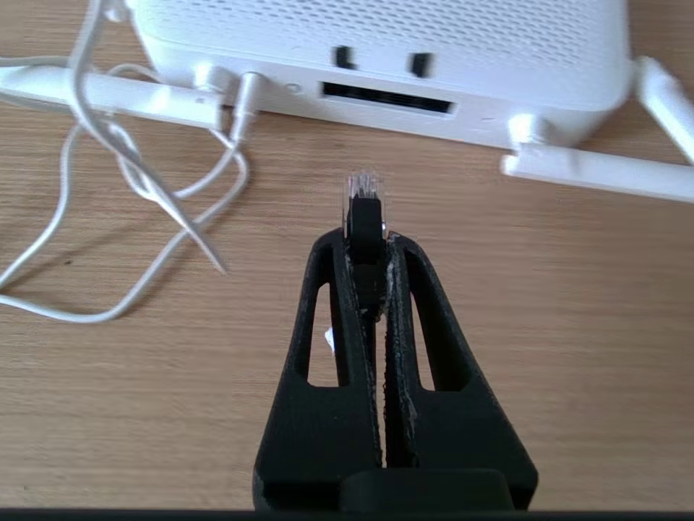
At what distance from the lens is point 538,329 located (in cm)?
19.3

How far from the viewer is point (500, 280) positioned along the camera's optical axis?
0.651 ft

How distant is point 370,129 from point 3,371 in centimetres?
17.8

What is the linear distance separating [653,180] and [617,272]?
0.040 meters

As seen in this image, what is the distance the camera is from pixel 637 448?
0.180 m

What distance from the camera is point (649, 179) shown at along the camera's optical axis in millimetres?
191

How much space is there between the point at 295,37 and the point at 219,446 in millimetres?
159

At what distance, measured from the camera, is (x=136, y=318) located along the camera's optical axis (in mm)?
179

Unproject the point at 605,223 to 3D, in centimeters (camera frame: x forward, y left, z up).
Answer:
(21.1, -11.3, 1.6)

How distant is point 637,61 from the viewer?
208mm

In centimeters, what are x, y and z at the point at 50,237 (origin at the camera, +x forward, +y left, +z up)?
(18.5, 12.1, 0.9)

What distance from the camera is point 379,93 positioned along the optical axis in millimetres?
200

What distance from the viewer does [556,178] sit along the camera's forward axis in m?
0.191

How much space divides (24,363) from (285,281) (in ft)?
0.337

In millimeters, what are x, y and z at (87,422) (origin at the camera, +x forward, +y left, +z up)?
(165, 95, -59)

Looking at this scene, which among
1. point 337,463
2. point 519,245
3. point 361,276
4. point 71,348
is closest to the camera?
point 337,463

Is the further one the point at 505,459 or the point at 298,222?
the point at 298,222

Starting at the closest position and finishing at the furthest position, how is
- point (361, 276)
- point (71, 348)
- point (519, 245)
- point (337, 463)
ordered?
point (337, 463), point (361, 276), point (71, 348), point (519, 245)

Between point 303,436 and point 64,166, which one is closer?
point 303,436

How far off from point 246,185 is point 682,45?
205 mm

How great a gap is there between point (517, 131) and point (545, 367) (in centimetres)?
9.5

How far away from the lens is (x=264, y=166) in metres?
0.206
